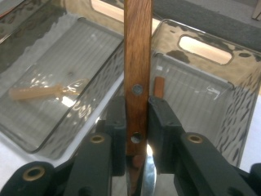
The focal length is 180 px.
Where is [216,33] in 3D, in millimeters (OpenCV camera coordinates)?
(661, -501, 1401)

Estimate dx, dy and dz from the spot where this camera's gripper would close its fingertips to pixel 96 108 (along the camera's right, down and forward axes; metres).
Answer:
(-0.058, 0.010, 0.170)

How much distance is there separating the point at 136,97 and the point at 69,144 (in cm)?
20.7

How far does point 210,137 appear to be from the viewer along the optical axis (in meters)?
0.277

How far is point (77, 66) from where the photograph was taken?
31.9 cm

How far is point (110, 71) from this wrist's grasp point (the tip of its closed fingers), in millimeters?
162

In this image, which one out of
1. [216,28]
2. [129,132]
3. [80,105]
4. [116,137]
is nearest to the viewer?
[116,137]

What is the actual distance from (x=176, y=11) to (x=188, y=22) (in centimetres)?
13.9

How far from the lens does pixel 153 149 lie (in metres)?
0.083

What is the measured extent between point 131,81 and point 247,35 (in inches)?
65.62

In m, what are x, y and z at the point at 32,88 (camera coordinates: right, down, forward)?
(-0.167, -0.016, 0.290)

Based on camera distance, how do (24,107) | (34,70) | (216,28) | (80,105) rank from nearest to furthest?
(80,105), (24,107), (34,70), (216,28)

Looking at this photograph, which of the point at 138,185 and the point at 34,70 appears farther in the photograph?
the point at 34,70

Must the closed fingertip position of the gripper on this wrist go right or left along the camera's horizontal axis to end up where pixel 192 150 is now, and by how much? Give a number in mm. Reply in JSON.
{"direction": "right", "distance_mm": 19}

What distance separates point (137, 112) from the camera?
0.088 m

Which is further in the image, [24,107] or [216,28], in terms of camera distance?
[216,28]

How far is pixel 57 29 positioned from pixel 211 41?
278mm

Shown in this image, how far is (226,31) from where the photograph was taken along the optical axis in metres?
1.412

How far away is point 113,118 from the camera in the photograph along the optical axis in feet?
0.245

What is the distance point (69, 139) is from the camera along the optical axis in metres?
0.248

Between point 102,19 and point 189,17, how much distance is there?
131.6 centimetres

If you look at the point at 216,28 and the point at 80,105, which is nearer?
the point at 80,105

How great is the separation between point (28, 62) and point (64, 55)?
64mm

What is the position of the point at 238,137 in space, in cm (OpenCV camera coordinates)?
(12.4, 4.6, 21.1)

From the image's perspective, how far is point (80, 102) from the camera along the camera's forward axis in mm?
219

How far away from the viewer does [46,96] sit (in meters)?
0.289

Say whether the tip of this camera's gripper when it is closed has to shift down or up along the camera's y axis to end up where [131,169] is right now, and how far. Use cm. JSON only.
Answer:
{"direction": "down", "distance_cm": 3.1}
